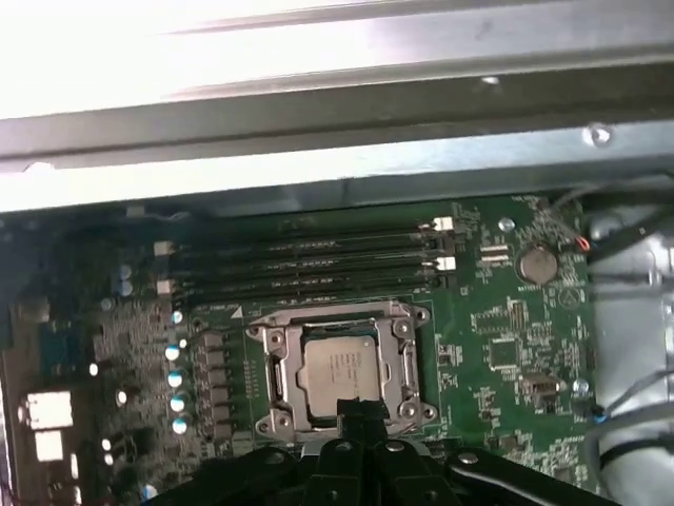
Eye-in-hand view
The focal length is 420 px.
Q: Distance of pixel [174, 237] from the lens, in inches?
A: 9.3 in
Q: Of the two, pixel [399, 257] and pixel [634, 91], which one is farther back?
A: pixel [399, 257]
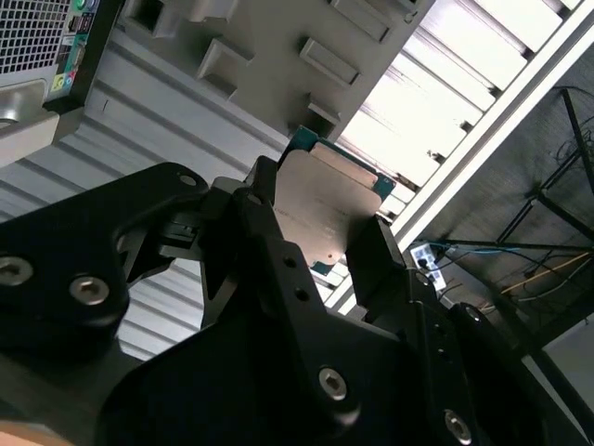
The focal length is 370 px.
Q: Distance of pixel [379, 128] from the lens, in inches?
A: 14.5 in
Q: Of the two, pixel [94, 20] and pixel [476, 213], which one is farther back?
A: pixel [476, 213]
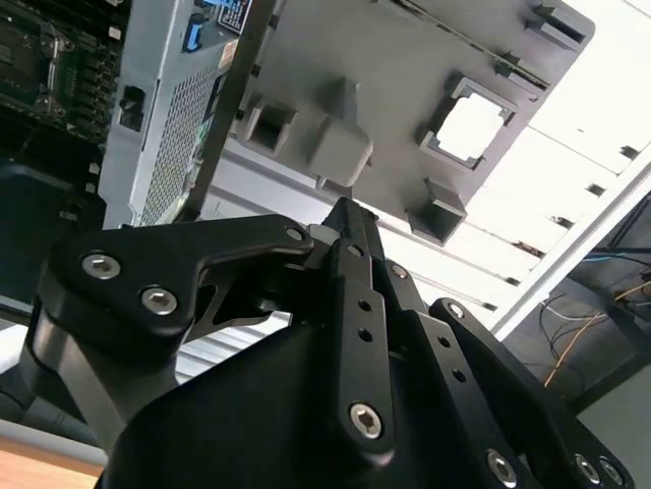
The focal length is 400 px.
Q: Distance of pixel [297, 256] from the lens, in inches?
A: 4.2 in
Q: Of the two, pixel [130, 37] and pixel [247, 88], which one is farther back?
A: pixel [247, 88]
